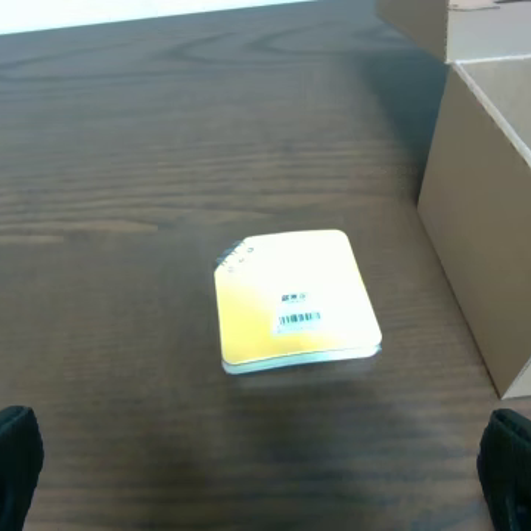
Along the tool axis, the container at (519, 252) sits beyond the tool tip by 107 mm.
